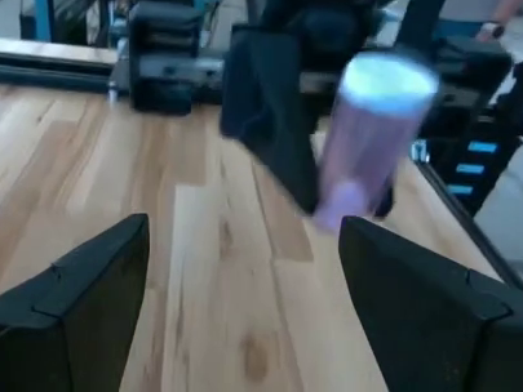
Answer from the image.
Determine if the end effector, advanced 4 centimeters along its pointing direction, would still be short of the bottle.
nope

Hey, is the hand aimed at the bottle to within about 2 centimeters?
nope

